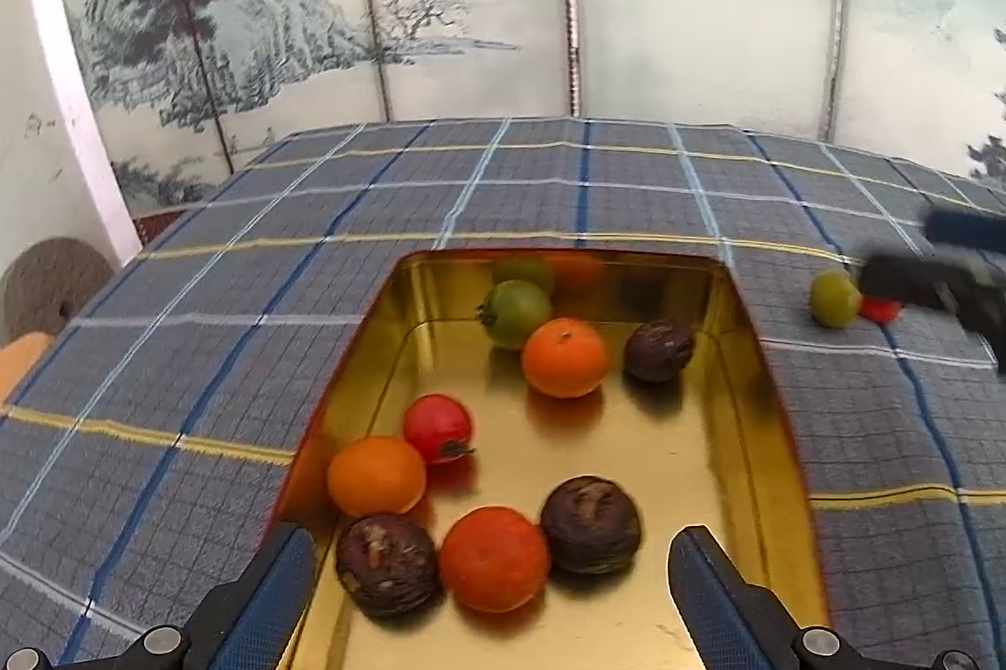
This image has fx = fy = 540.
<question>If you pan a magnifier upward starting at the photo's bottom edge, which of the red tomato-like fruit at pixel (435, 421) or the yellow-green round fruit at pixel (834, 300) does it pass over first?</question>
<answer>the red tomato-like fruit</answer>
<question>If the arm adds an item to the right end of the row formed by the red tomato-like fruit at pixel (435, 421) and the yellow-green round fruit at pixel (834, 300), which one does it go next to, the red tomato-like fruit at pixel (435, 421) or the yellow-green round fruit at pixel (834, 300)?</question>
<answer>the yellow-green round fruit</answer>
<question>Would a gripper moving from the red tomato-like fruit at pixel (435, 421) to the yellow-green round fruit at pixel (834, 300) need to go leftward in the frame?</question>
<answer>no</answer>
